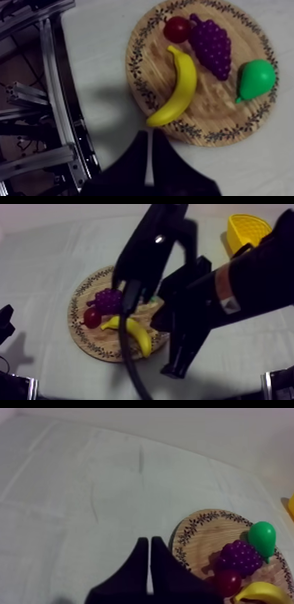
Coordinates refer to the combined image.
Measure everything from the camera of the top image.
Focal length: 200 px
Measure the width of the small red fruit at (177, 28) from the image.
1.8 inches.
What distance separates the curved yellow toy banana at (181, 86) from the small red fruit at (177, 28)?
4.0 inches.
